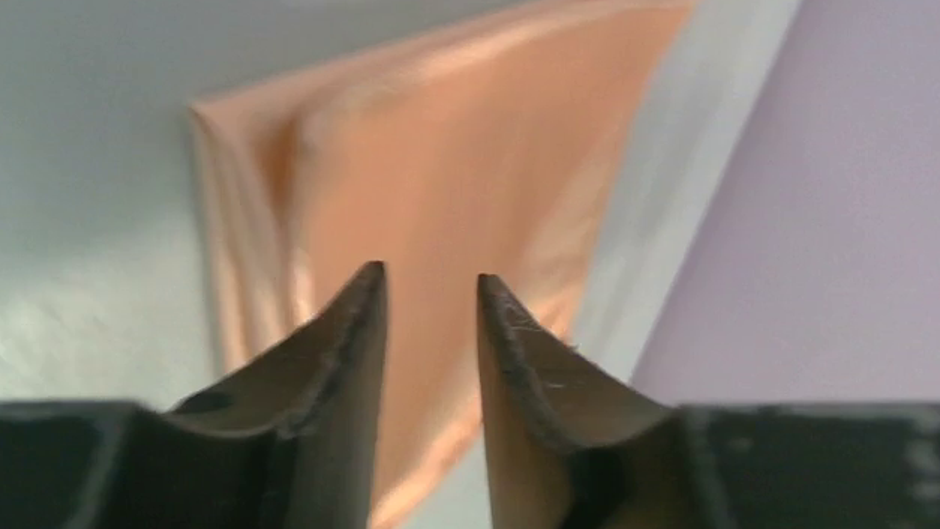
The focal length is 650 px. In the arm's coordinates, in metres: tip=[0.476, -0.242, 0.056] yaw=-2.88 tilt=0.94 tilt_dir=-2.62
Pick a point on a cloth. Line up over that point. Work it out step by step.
Cloth: pixel (420, 156)
Going straight down, the gripper lands at: (329, 230)
Gap right in the picture ≈ 0.036 m
Gap up in the picture ≈ 0.004 m
Picture right, in the arm's axes = (cos(yaw), sin(yaw)) = (cos(-2.88), sin(-2.88)) = (-0.966, -0.259)
Picture up, in the arm's axes = (-sin(yaw), cos(yaw)) = (0.259, -0.966)
Move = gap right × picture right + gap up × picture up = 0.036 × (-0.966, -0.259) + 0.004 × (0.259, -0.966) = (-0.034, -0.013) m
Goal = tip + move = (0.476, -0.242) + (-0.034, -0.013) = (0.442, -0.255) m
Distance to move = √((-0.034)² + (-0.013)²) = 0.036 m
Already lined up (within 0.02 m)? 0.036 ≥ 0.02, so no
